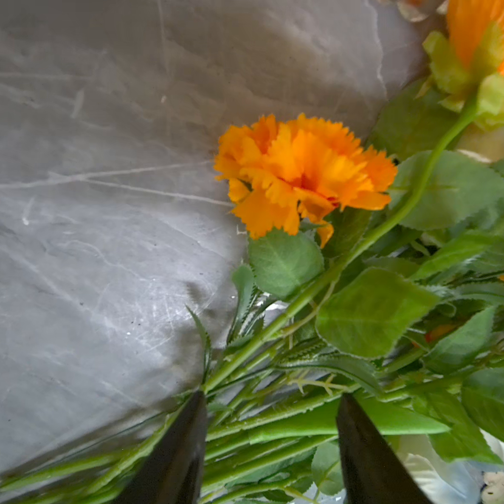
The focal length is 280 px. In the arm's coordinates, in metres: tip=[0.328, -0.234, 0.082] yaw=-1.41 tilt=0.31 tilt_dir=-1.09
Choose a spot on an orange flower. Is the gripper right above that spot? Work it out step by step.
Orange flower: pixel (298, 168)
Going straight down, the gripper lands at: (237, 315)
Error right in the picture ≈ 0.018 m
Error up in the picture ≈ 0.070 m
Picture right, in the arm's axes = (cos(yaw), sin(yaw)) = (cos(-1.41), sin(-1.41)) = (0.160, -0.987)
Picture up, in the arm's axes = (-sin(yaw), cos(yaw)) = (0.987, 0.160)
Move = error right × picture right + error up × picture up = 0.018 × (0.160, -0.987) + 0.070 × (0.987, 0.160) = (0.072, -0.007) m
New position = tip + move = (0.328, -0.234) + (0.072, -0.007) = (0.400, -0.241) m
Distance to move = √(0.072² + (-0.007)²) = 0.072 m
Lined up (within 0.02 m)? 0.072 ≥ 0.02, so no
